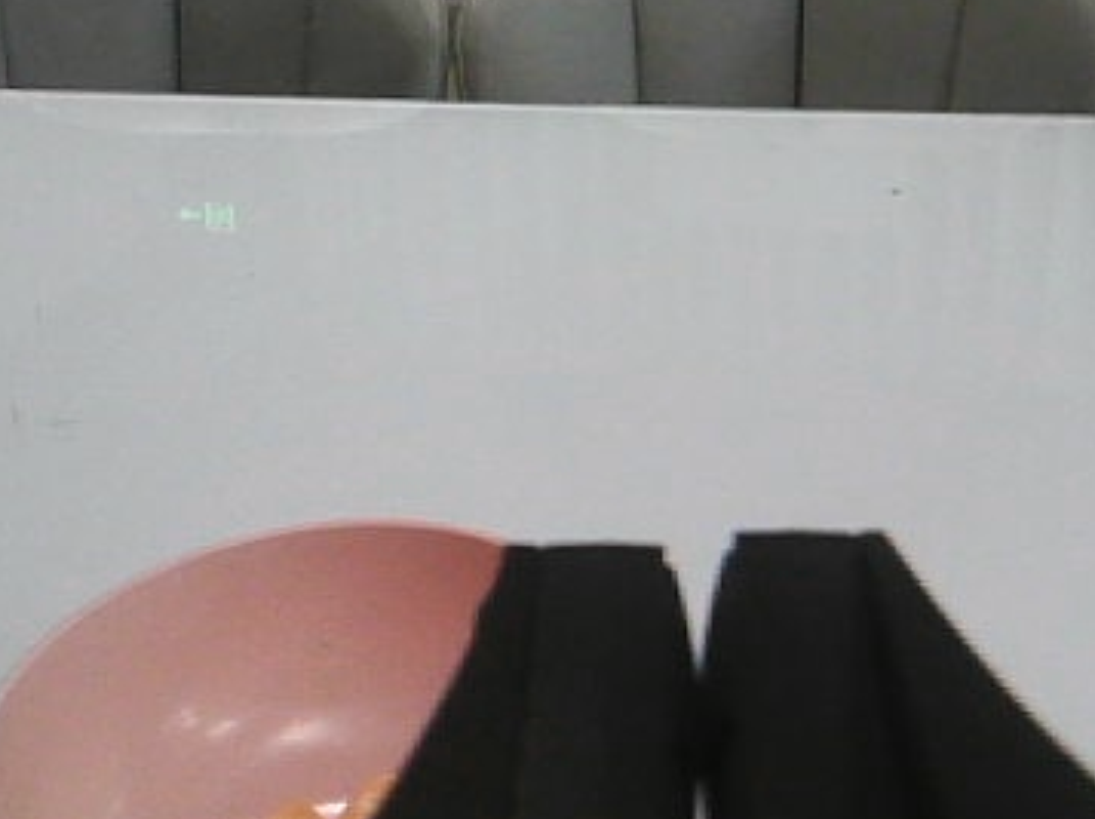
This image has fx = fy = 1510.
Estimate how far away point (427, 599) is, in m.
0.380
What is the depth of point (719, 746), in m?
0.095
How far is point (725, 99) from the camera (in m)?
1.169
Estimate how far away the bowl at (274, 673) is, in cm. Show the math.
Real span ≈ 7.6 cm
Edges: (69, 621), (331, 802)
Span in the image = √((331 − 69)² + (802 − 621)²) = 318 px
Depth = focal length × real span ÷ span in the image = 1510 × 7.6 ÷ 318 = 36.1 cm
